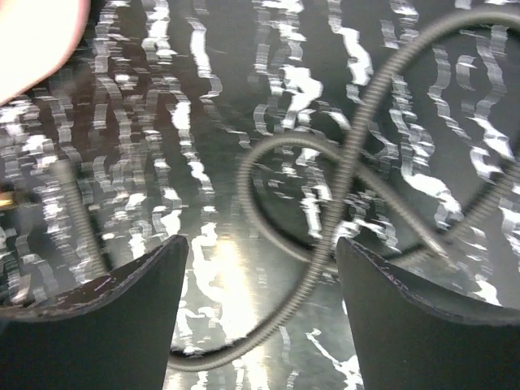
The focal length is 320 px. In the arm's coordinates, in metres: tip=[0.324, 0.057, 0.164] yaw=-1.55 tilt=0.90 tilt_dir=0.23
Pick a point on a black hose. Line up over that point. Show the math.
Black hose: pixel (506, 15)
Spot straight below the gripper: (304, 219)
Gap right in the image ≈ 0.164 m
Gap up in the image ≈ 0.164 m
Image right, in the arm's axes = (cos(yaw), sin(yaw)) = (cos(-1.55), sin(-1.55)) = (0.021, -1.000)
Image up, in the arm's axes = (-sin(yaw), cos(yaw)) = (1.000, 0.021)
Move = gap right · image right + gap up · image up = 0.164 · (0.021, -1.000) + 0.164 · (1.000, 0.021) = (0.167, -0.161) m
Goal = tip + move = (0.324, 0.057) + (0.167, -0.161) = (0.491, -0.104) m
Length of the move = √(0.167² + (-0.161)²) = 0.232 m
Lined up before the move (within 0.02 m)? 0.232 ≥ 0.02, so no
